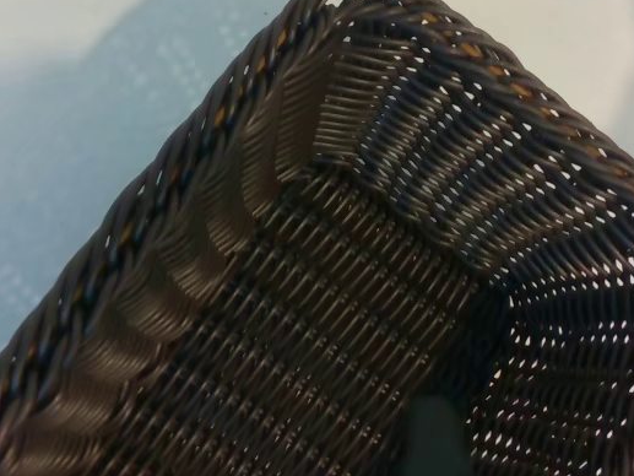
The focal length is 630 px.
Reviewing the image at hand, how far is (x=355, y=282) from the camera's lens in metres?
0.314

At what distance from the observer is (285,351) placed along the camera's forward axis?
305 mm

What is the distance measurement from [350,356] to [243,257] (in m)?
0.072

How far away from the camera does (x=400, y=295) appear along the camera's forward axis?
1.048 ft

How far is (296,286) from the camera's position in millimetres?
308

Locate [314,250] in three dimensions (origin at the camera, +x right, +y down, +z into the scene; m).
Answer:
(-0.001, 0.006, 0.310)

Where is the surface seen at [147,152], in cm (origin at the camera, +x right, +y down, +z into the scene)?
(-8.5, -4.3, 31.7)

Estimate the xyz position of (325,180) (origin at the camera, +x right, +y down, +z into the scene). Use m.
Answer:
(0.004, -0.028, 0.312)

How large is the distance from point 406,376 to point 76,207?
183 millimetres

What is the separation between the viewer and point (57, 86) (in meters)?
0.311

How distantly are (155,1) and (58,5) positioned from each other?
0.046 meters

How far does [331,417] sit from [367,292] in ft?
0.206

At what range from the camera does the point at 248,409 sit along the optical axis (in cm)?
29.9

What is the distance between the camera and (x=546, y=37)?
35.7 centimetres

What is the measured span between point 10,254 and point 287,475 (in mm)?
168

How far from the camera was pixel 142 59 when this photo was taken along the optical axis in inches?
12.51

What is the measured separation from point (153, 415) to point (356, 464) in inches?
3.92

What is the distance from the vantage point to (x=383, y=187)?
0.313m
